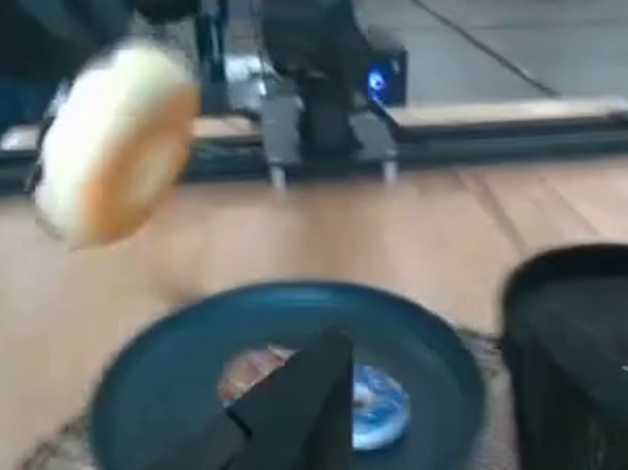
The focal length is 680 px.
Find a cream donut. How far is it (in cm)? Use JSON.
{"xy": [115, 142], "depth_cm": 22.8}
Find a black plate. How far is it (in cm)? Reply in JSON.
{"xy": [157, 400], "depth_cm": 34.6}
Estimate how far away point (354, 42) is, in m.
0.605
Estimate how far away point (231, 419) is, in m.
0.075
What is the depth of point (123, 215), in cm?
25.2
